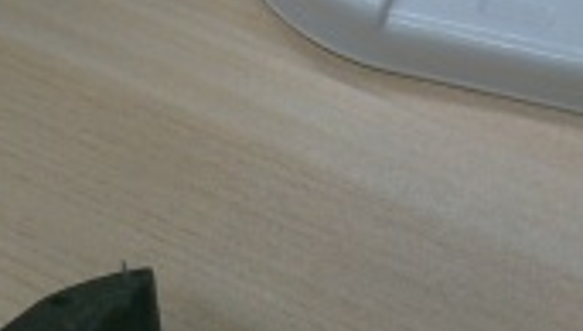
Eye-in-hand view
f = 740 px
How much distance lies between the spot at column 230, row 175 and the spot at column 35, row 257, point to point? (Unit: millimetres)
30 millimetres
In this picture, how far from the camera is the spot at column 35, row 257? (Unit: millimetres)
118 millimetres
Find out if the spot at column 230, row 175 is farther than 200 millimetres from the camera
No
Which sits closer to the camera, the spot at column 32, row 325 or the spot at column 178, row 35, in this frame?
The spot at column 32, row 325
How far does the spot at column 260, row 138 lie from the point of view of this shot? (Unit: millimetres)
122 millimetres
Work out how far the spot at column 182, row 93 is from the camera's viewpoint. (Unit: millimetres)
130 millimetres
